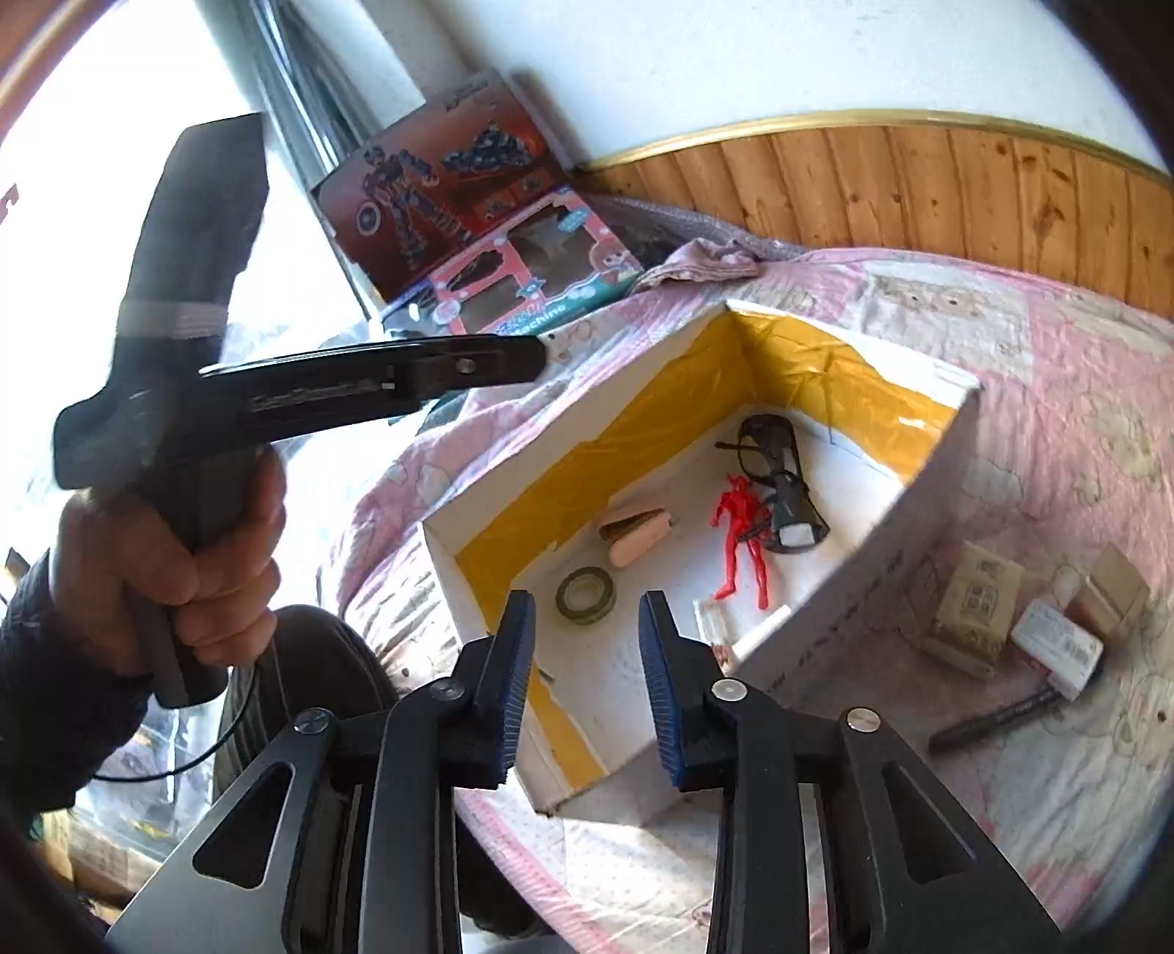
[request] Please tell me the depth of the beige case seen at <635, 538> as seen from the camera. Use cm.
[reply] Its depth is about 34.7cm.
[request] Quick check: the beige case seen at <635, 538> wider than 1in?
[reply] yes
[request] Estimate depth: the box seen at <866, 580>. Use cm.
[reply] About 17.5cm from the camera.
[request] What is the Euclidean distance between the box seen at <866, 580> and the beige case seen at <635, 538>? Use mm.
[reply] About 194mm, straight-line.
